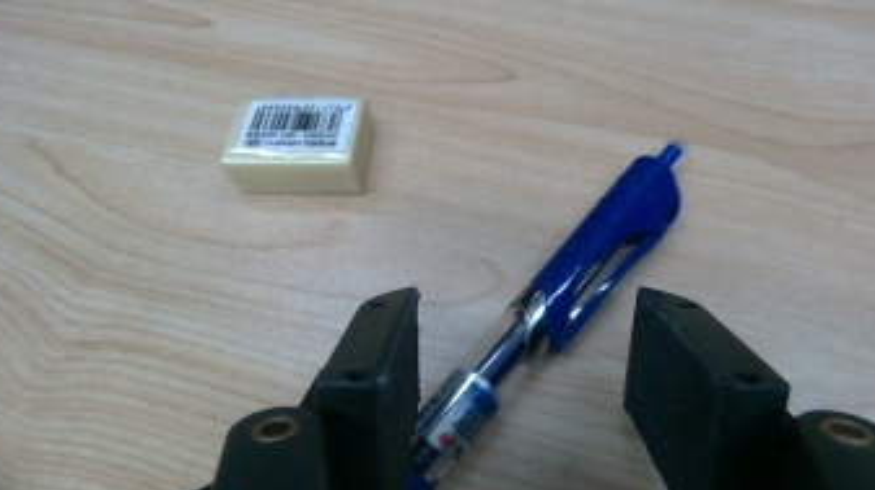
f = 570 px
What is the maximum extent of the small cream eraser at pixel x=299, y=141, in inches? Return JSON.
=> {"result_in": 1.3}
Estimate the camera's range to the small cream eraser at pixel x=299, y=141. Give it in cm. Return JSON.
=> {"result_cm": 13.3}
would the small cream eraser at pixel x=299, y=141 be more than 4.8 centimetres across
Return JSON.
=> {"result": false}
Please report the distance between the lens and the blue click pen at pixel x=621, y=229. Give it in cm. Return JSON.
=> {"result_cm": 12.1}
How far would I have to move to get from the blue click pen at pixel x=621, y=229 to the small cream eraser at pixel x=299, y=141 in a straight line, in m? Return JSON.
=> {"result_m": 0.077}
